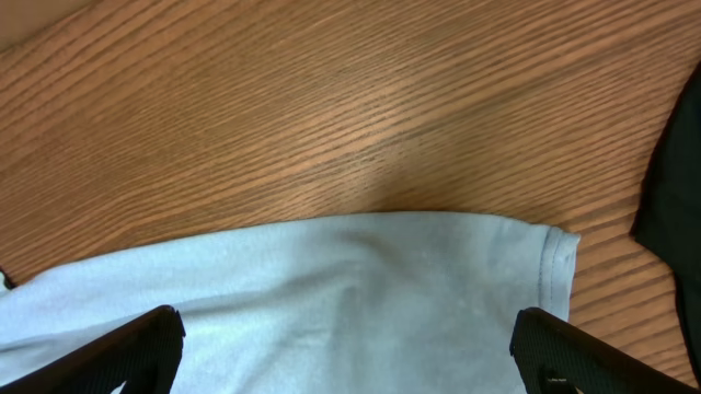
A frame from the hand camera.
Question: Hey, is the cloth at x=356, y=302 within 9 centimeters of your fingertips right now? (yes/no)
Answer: No.

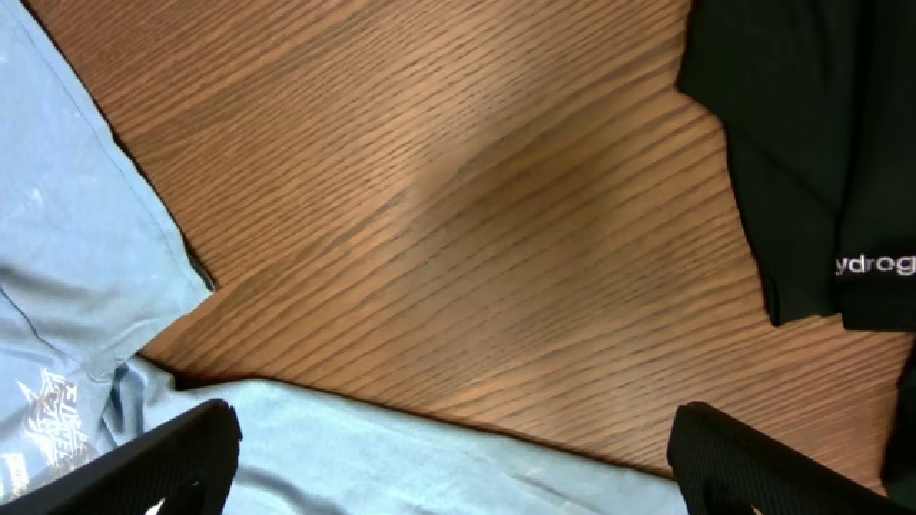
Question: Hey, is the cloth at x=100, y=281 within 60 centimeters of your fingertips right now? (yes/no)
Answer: Yes.

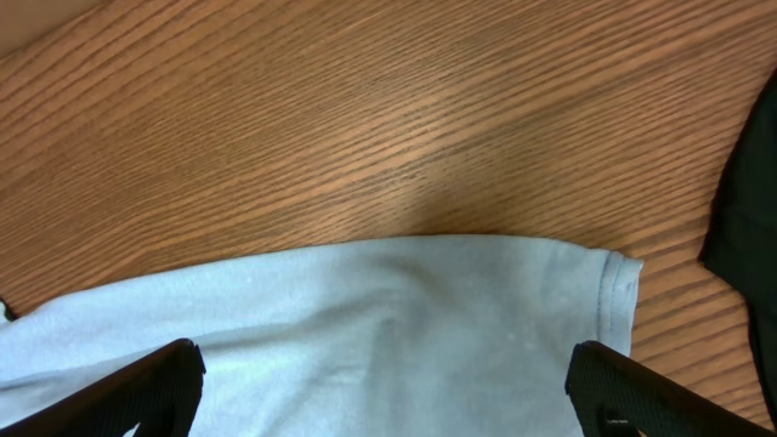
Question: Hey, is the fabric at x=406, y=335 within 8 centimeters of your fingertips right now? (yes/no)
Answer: No.

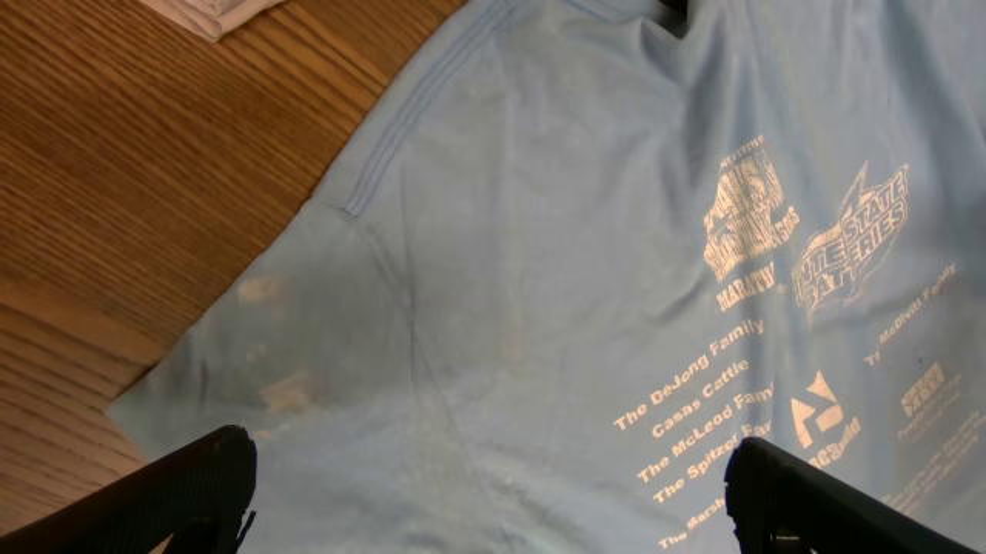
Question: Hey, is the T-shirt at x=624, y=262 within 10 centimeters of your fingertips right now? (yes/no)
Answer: No.

